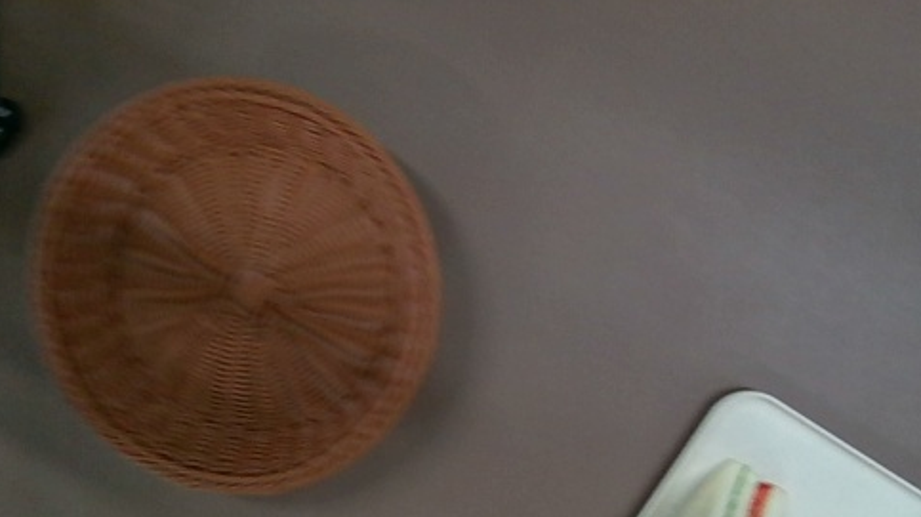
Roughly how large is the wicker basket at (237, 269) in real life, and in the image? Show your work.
Physical size: about 28.9 cm
Opposite edges: (237, 81), (237, 491)
Size in the image = 491 - 81 = 410 px
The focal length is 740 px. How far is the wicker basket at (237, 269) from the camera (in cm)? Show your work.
Distance = focal length * physical size / size in the image = 740 * 28.9 / 410 = 52.2 cm
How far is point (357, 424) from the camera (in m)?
0.538
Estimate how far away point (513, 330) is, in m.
0.566
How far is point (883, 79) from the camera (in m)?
0.529
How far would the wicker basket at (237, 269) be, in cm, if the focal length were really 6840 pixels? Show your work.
Distance = focal length * physical size / size in the image = 6840 * 28.9 / 410 = 482.1 cm
